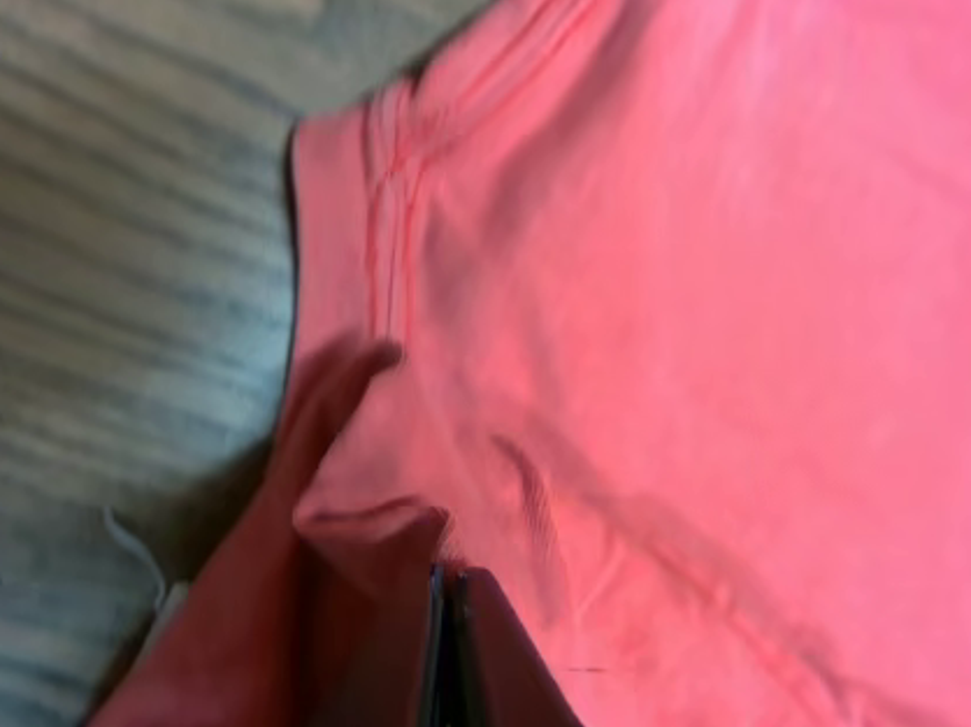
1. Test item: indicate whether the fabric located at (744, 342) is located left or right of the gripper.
right
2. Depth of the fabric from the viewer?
~170 mm
